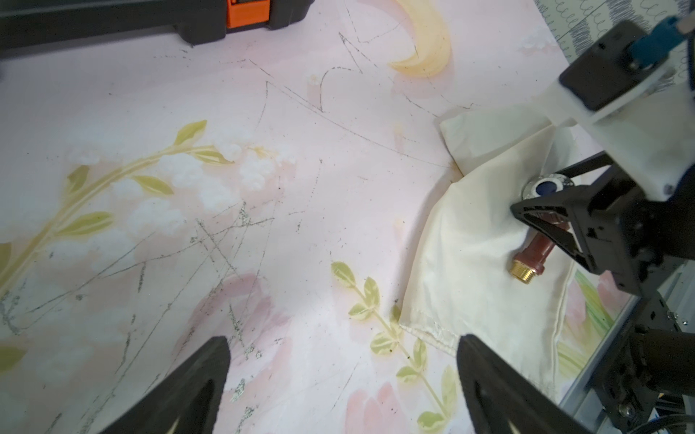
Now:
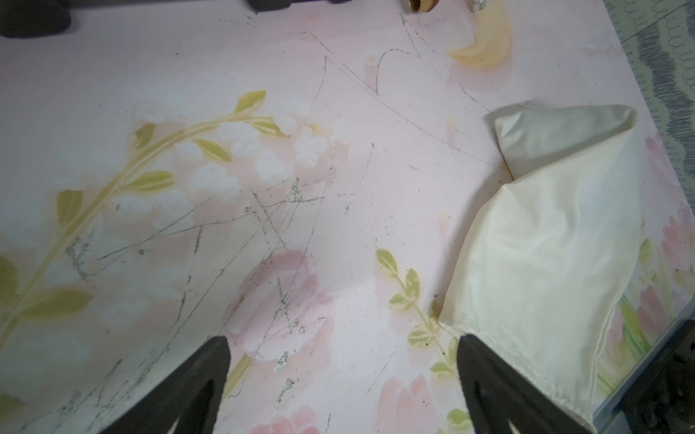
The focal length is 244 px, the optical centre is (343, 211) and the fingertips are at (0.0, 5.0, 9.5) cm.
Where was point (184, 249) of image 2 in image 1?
[127, 288]
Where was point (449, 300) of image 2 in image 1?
[406, 302]
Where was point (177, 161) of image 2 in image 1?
[115, 200]
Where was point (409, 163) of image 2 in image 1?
[359, 174]
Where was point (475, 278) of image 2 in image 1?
[430, 277]
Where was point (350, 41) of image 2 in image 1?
[290, 64]
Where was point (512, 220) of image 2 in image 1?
[463, 216]
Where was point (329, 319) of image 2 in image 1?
[286, 339]
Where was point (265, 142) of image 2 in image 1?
[208, 171]
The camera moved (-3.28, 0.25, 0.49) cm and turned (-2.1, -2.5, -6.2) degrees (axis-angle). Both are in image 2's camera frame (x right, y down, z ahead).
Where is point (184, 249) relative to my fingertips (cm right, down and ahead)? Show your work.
In image 1: (127, 288)
Lens distortion: small
Corrected for the turn = (127, 288) rotated by (2.1, 2.5, 6.2) degrees = (141, 254)
Parallax in x = 141 − 184 = -43 px
Pixels from centre = 141 − 343 = -202 px
Depth = (focal length × move right − pixels from centre × move ahead) / parallax = (244 × (-3.28) − (-202) × 0.49) / (-43) = (-800.32 − (-98.98)) / (-43) = -701.34 / (-43) = 16.3 cm
Right of the camera = (x − centre x) × depth / focal length = (184 − 343) × 16.3 / 244 = -10.6 cm
Down from the camera = (y − centre y) × depth / focal length = (249 − 211) × 16.3 / 244 = 2.5 cm
From the fingertips = (right, down, depth) − fingertips = (-10.6, 2.5, 16.3) − (0.0, 5.0, 9.5) = (-10.6, -2.5, 6.8) cm
Between the fingers? no
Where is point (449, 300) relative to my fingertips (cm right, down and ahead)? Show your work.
In image 1: (406, 302)
Lens distortion: small
Corrected for the turn = (406, 302) rotated by (2.1, 2.5, 6.2) degrees = (407, 300)
Parallax in x = 407 − 449 = -42 px
Pixels from centre = 407 − 343 = 64 px
Depth = (focal length × move right − pixels from centre × move ahead) / parallax = (244 × (-3.28) − 64 × 0.49) / (-42) = (-800.32 − 31.36) / (-42) = -831.68 / (-42) = 19.8 cm
Right of the camera ≈ 8.6 cm
Down from the camera ≈ 6.8 cm
From the fingertips = (right, down, depth) − fingertips = (8.6, 6.8, 19.8) − (0.0, 5.0, 9.5) = (8.6, 1.8, 10.3) cm
Between the fingers? no
